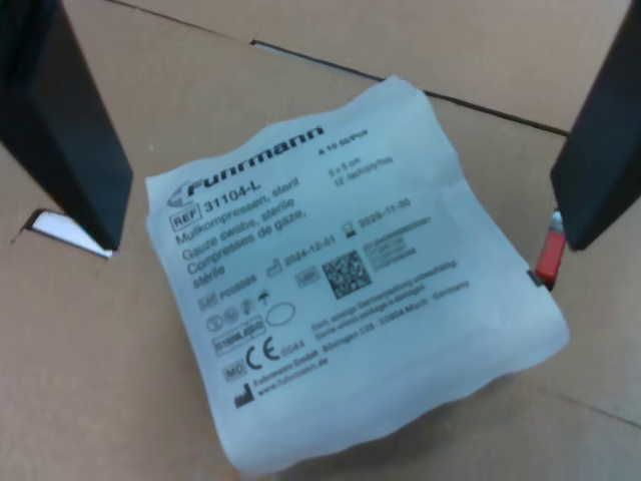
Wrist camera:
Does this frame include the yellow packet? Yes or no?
No
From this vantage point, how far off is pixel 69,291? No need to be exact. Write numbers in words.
Sixteen centimetres
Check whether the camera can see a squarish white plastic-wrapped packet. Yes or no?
Yes
